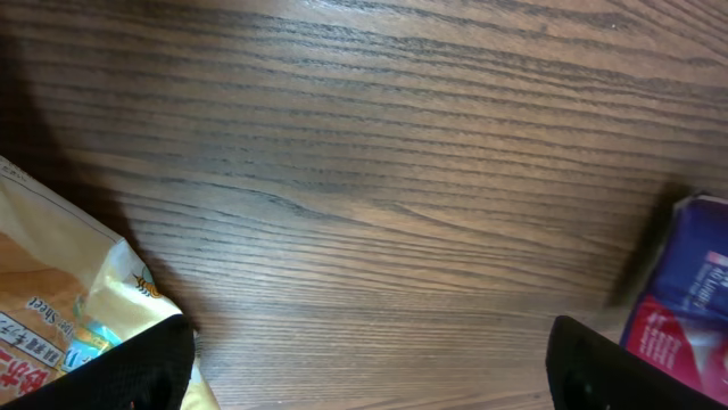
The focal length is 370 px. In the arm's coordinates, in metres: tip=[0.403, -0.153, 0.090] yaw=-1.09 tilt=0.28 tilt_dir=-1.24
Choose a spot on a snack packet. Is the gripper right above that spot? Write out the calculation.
Snack packet: at (82, 301)
Going straight down, the gripper lands at: (308, 181)
Offset right in the picture ≈ -0.091 m
Offset up in the picture ≈ -0.021 m
Picture right, in the arm's axes = (cos(yaw), sin(yaw)) = (cos(-1.09), sin(-1.09)) = (0.462, -0.887)
Picture up, in the arm's axes = (-sin(yaw), cos(yaw)) = (0.887, 0.462)
Move = offset right × picture right + offset up × picture up = -0.091 × (0.462, -0.887) + (-0.021) × (0.887, 0.462) = (-0.061, 0.071) m
Goal = tip + move = (0.403, -0.153) + (-0.061, 0.071) = (0.342, -0.082) m
Length of the move = √((-0.061)² + 0.071²) = 0.094 m
Lined up (within 0.02 m)? 0.094 ≥ 0.02, so no
